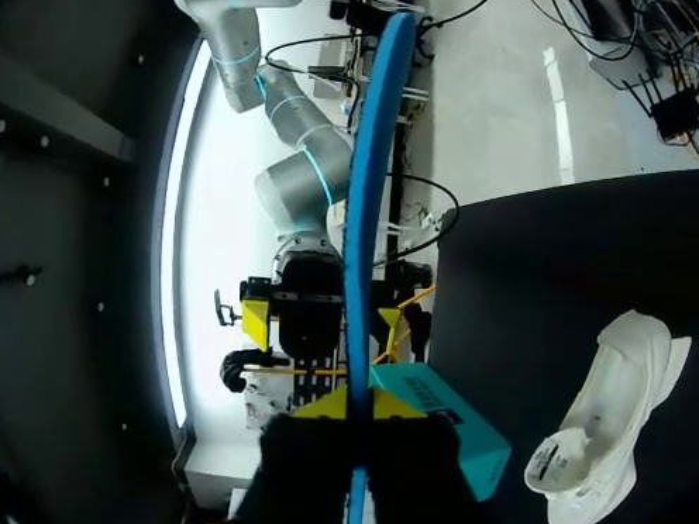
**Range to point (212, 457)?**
2.66 m

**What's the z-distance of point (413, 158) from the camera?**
3.03 m

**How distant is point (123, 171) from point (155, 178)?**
0.41 m

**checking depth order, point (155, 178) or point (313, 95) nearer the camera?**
point (155, 178)

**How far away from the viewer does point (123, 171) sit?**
2.33 m

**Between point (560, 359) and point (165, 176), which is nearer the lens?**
point (560, 359)

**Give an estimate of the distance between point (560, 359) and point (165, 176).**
3.27 m

